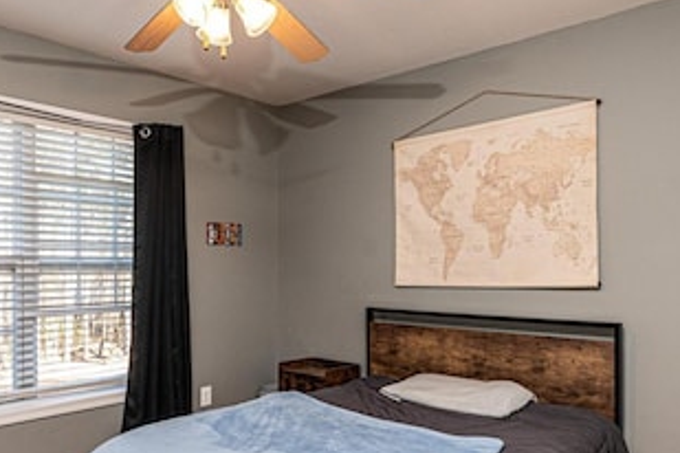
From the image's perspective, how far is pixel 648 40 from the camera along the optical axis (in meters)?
2.97

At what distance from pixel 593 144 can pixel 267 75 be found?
1995 mm

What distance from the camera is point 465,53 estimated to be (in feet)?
11.6

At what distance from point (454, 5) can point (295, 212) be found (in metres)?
1.98

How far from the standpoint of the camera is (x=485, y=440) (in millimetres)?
2231

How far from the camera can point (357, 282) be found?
13.2 feet

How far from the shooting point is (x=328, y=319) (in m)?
4.16

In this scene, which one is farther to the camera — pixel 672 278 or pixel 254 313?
pixel 254 313

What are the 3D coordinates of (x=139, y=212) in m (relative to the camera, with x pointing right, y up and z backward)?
(-1.24, 0.08, -3.56)

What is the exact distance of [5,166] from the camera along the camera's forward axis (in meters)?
3.07

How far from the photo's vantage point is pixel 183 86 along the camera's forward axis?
12.8 ft

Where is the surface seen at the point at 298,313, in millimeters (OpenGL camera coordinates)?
(-325, -660, -4358)

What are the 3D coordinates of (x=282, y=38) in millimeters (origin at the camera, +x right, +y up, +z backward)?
(-219, 685, -2217)

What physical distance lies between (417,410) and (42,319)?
2.13m

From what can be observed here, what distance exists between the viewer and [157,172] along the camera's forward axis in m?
3.63

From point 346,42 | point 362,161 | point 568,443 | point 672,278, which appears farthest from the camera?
point 362,161

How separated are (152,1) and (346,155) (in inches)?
67.8

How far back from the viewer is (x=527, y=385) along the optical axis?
3101 mm

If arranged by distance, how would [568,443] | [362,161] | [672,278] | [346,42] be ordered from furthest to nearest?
[362,161] > [346,42] > [672,278] > [568,443]

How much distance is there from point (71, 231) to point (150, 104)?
955 millimetres

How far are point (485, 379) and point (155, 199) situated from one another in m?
2.23

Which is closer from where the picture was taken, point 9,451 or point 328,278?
point 9,451

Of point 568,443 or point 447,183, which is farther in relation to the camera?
point 447,183
